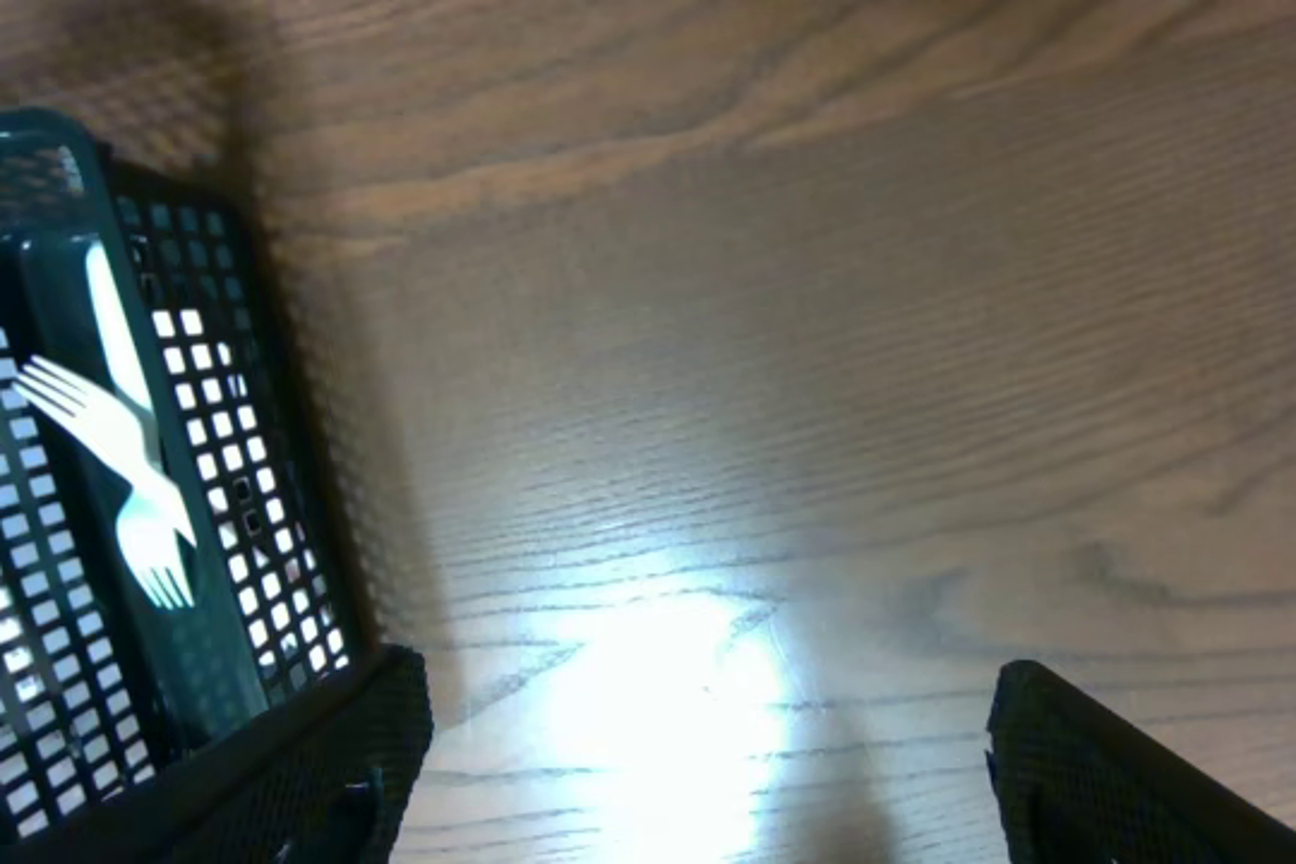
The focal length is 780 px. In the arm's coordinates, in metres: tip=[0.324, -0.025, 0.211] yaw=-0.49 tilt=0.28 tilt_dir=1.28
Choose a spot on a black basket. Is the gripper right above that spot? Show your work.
Black basket: pixel (99, 682)
Where the gripper would land: (737, 431)
Gap right in the picture ~ -0.267 m
Gap up in the picture ~ -0.109 m
Picture right, in the arm's axes = (cos(yaw), sin(yaw)) = (cos(-0.49), sin(-0.49)) = (0.882, -0.471)
Picture up, in the arm's axes = (-sin(yaw), cos(yaw)) = (0.471, 0.882)
Move = gap right * picture right + gap up * picture up = -0.267 * (0.882, -0.471) + (-0.109) * (0.471, 0.882) = (-0.287, 0.030) m
New position = tip + move = (0.324, -0.025) + (-0.287, 0.030) = (0.037, 0.005) m
Length of the move = sqrt((-0.287)**2 + 0.030**2) = 0.289 m
Lined up (within 0.02 m)? 0.289 >= 0.02, so no
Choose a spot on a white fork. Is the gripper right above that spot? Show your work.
White fork: pixel (63, 394)
Where the gripper would land: (737, 431)
Gap right in the picture ~ -0.273 m
Gap up in the picture ~ 0.013 m
Picture right, in the arm's axes = (cos(yaw), sin(yaw)) = (cos(-0.49), sin(-0.49)) = (0.882, -0.471)
Picture up, in the arm's axes = (-sin(yaw), cos(yaw)) = (0.471, 0.882)
Move = gap right * picture right + gap up * picture up = -0.273 * (0.882, -0.471) + 0.013 * (0.471, 0.882) = (-0.235, 0.140) m
New position = tip + move = (0.324, -0.025) + (-0.235, 0.140) = (0.089, 0.115) m
Length of the move = sqrt((-0.235)**2 + 0.140**2) = 0.274 m
Lined up (within 0.02 m)? 0.274 >= 0.02, so no
